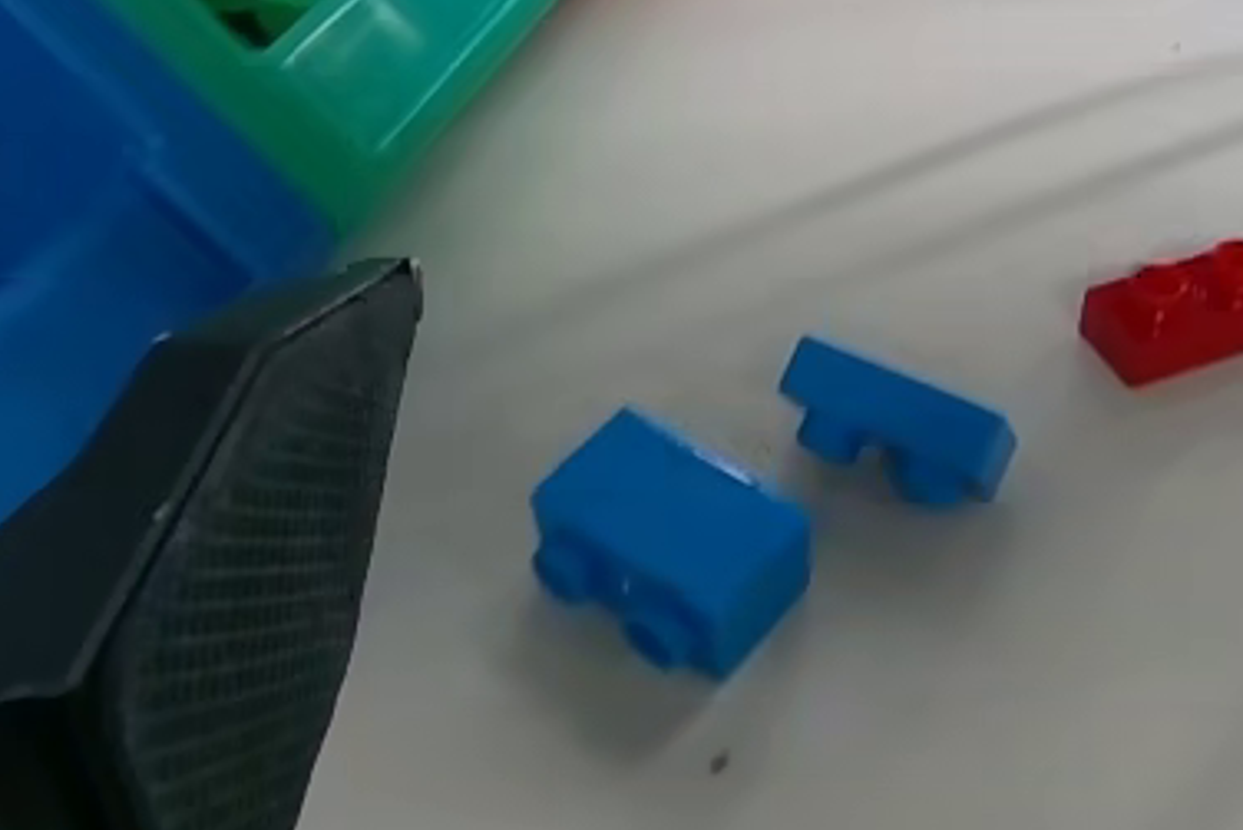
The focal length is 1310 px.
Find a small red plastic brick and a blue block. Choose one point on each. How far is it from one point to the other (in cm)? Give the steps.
Small red plastic brick: at (1162, 322), depth ≈ 20.0 cm
Blue block: at (656, 530), depth ≈ 16.4 cm
Difference in the image plane ≈ 7.8 cm
Depth difference = 20.0 − 16.4 = 3.6 cm
Distance = √(difference in the image plane² + depth difference²) = √(7.8² + 3.6²) = 8.6 cm
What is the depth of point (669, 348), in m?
0.210
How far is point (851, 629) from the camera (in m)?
0.170
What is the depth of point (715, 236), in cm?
23.1
